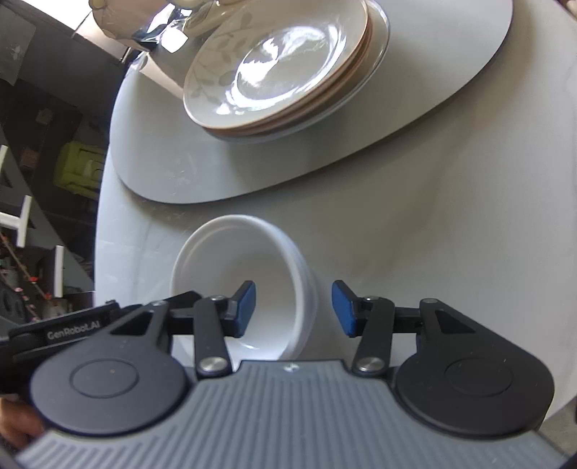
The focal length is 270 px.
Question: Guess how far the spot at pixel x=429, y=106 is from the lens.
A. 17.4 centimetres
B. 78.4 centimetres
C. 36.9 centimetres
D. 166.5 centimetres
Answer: A.

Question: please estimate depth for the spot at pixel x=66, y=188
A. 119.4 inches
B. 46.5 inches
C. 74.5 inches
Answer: B.

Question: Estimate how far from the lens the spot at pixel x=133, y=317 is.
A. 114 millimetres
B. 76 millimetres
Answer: B.

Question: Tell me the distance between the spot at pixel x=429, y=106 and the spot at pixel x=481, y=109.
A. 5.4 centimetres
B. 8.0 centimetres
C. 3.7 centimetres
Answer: A.

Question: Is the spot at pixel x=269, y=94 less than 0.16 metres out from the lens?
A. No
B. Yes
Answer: A.

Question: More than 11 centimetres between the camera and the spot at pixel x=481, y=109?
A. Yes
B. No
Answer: A.

